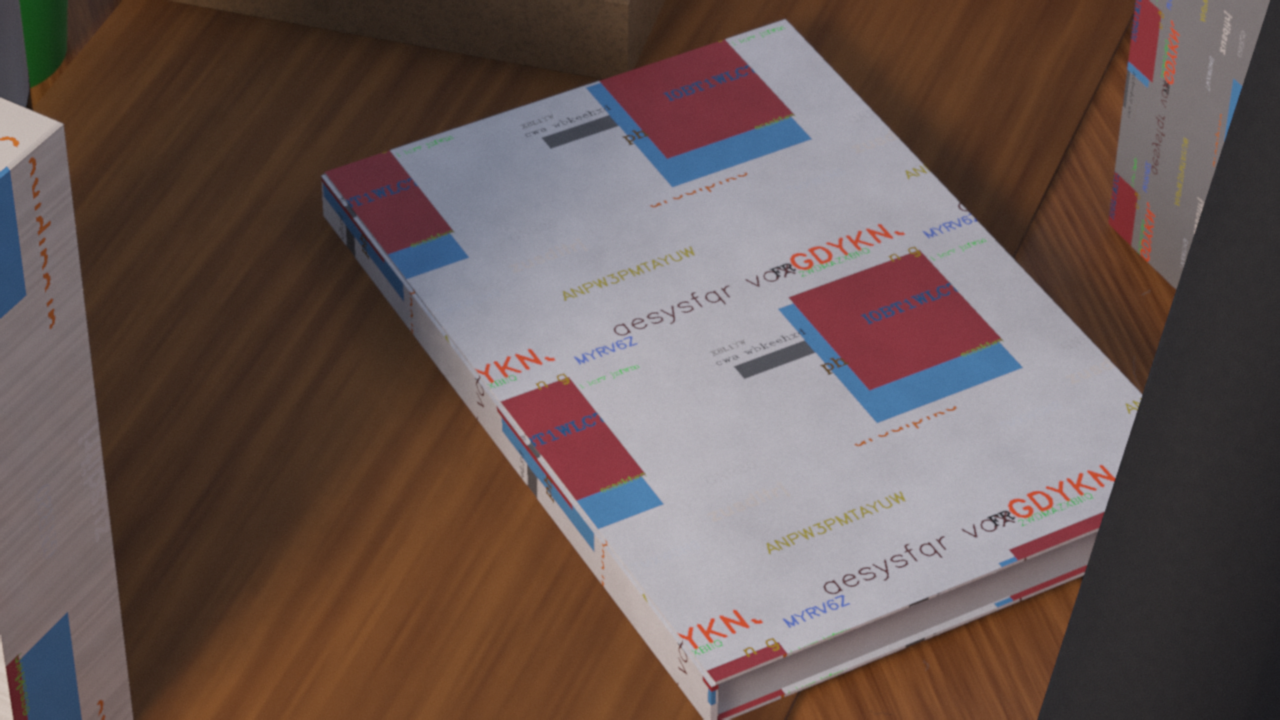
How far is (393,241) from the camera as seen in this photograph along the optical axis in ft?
3.476

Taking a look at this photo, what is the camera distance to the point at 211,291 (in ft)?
3.500

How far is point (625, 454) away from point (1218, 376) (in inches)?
15.59

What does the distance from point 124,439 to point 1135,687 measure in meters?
0.437

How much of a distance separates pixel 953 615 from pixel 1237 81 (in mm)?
166

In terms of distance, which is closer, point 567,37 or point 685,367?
point 685,367

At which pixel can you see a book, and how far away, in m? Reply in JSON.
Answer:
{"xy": [749, 361], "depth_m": 1.024}

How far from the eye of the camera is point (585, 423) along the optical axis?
1005mm

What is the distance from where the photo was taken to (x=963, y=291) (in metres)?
1.046

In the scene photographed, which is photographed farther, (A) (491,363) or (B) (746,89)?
(B) (746,89)

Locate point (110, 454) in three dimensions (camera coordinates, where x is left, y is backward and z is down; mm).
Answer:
(143, -1017, 26)

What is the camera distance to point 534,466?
39.38 inches

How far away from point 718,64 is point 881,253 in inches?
3.80

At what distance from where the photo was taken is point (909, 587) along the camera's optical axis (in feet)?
3.154

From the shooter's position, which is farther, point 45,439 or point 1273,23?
point 45,439

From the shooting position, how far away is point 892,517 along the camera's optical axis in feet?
3.215

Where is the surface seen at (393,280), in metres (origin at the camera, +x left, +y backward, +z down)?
(0.069, -1.055, -0.022)

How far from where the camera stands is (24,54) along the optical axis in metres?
0.877
